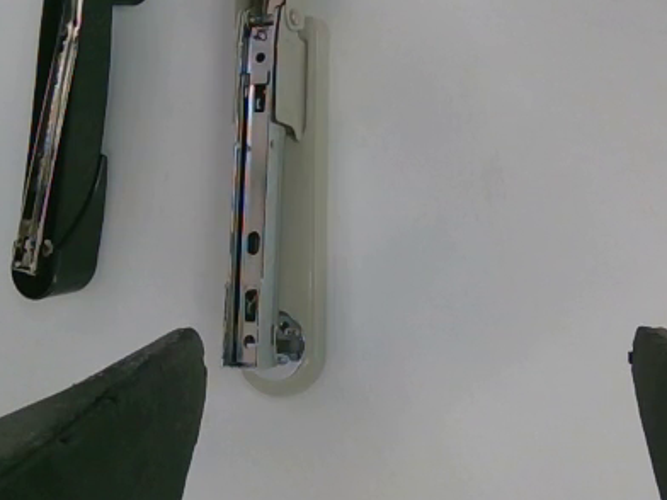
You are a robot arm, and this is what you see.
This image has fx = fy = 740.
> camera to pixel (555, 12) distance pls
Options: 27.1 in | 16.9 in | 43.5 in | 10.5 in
10.5 in
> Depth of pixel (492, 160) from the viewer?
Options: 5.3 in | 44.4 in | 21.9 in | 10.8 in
10.8 in
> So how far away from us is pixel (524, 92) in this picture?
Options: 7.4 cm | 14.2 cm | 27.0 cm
27.0 cm
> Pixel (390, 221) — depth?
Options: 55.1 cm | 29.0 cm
29.0 cm
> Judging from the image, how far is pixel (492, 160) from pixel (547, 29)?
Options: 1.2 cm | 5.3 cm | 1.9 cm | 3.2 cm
5.3 cm
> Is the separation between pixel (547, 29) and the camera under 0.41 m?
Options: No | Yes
Yes
